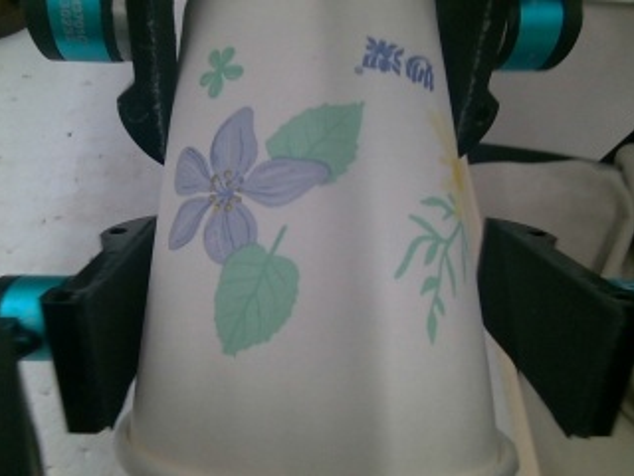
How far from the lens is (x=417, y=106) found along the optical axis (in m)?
0.075

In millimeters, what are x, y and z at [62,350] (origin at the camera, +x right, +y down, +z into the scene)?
(-38, 17, 61)

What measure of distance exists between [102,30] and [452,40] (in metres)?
0.074

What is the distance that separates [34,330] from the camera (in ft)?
0.207

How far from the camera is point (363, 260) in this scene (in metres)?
0.061

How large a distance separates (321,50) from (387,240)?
0.033 metres

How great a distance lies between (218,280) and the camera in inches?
2.43

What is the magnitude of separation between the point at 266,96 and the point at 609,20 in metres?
1.445

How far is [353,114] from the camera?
0.221 feet

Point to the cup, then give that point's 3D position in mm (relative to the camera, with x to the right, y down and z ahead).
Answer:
[308, 246], at (-1, 1, 60)

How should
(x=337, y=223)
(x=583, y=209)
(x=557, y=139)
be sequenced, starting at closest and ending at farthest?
(x=337, y=223), (x=583, y=209), (x=557, y=139)

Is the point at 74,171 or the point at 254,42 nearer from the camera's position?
the point at 254,42

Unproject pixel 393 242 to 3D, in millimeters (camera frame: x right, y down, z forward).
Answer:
(11, 1, 63)

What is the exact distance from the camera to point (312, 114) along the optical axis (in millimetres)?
66

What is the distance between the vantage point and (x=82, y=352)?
0.061 m

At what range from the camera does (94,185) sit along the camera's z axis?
0.661 ft

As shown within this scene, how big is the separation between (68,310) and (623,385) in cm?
8.5

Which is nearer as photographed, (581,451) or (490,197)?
(581,451)
